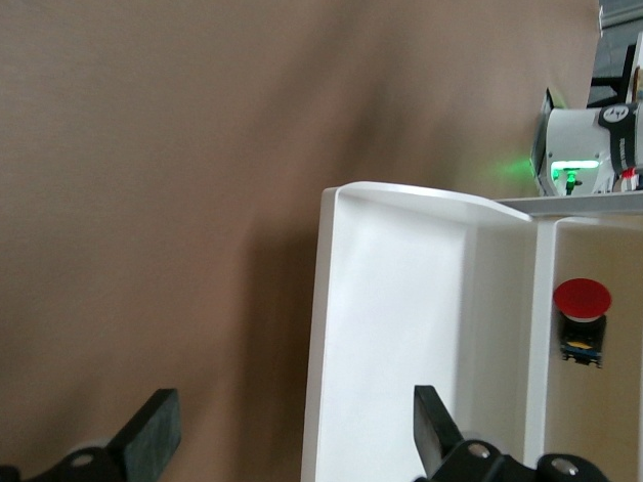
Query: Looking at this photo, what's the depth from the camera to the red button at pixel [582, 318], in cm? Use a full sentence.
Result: Along the camera's viewing axis, the red button at pixel [582, 318] is 29.3 cm out.
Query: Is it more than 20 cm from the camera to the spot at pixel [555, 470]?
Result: no
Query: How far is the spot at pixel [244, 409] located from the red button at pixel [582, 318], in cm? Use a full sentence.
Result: The spot at pixel [244, 409] and the red button at pixel [582, 318] are 25.9 cm apart.
